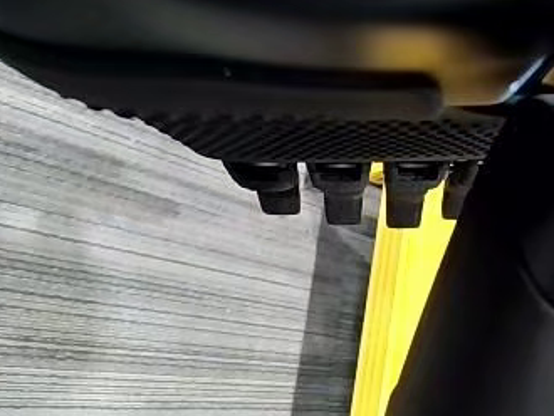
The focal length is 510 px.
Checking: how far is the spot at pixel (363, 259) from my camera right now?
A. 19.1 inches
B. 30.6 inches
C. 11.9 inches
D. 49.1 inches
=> B.
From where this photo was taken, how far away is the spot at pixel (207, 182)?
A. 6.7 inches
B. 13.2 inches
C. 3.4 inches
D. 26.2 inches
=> D.
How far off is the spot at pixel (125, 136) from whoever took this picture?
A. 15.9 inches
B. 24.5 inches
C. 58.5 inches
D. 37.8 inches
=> B.
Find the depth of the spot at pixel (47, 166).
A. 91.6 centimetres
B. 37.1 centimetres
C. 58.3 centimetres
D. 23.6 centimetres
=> C.
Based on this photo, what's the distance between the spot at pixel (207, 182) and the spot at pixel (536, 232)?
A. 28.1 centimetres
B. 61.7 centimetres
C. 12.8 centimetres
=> B.
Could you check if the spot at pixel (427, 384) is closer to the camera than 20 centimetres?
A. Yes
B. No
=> A.
